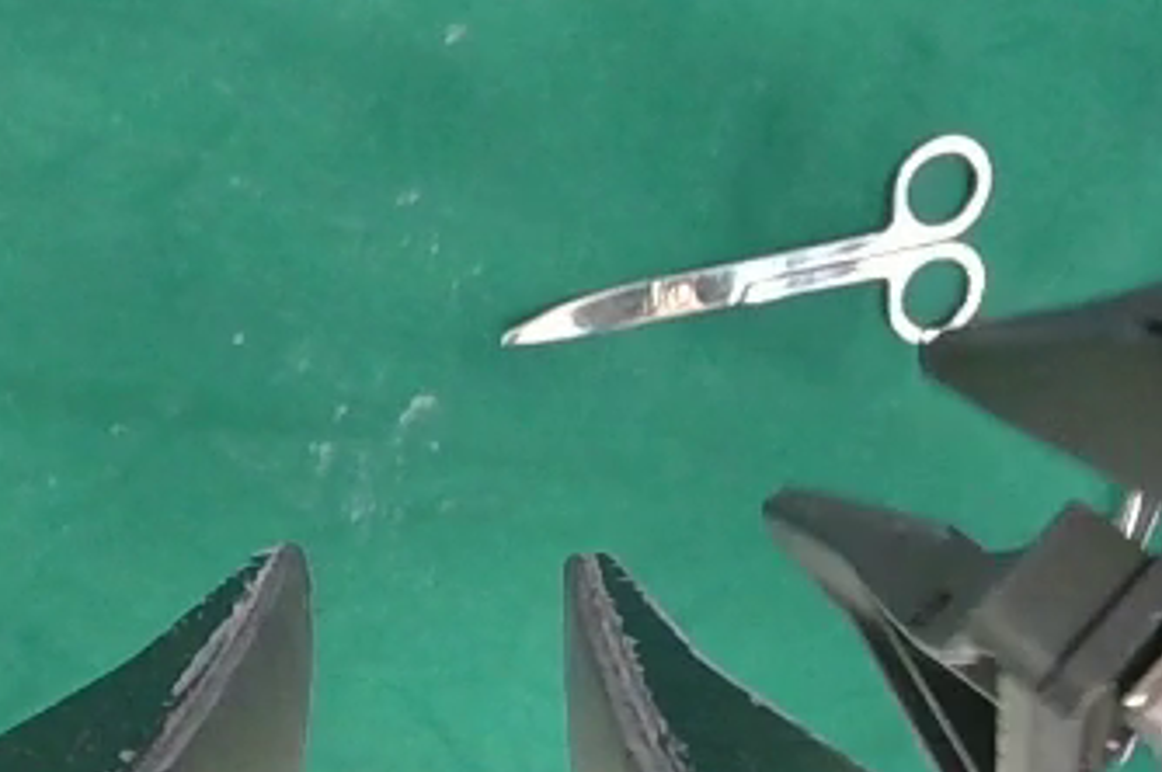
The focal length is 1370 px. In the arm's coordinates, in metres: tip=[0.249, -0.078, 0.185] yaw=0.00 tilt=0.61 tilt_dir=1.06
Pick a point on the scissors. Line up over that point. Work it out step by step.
Scissors: at (906, 245)
Where the gripper would land: (226, 229)
Gap right in the image ≈ 0.174 m
Gap up in the image ≈ -0.015 m
Image right, in the arm's axes = (cos(yaw), sin(yaw)) = (cos(0.00), sin(0.00)) = (1.000, 0.000)
Image up, in the arm's axes = (-sin(yaw), cos(yaw)) = (0.000, 1.000)
Move = gap right × image right + gap up × image up = 0.174 × (1.000, 0.000) + (-0.015) × (0.000, 1.000) = (0.174, -0.015) m
Goal = tip + move = (0.249, -0.078) + (0.174, -0.015) = (0.423, -0.093) m
Distance to move = √(0.174² + (-0.015)²) = 0.175 m
Already lined up (within 0.02 m)? 0.175 ≥ 0.02, so no
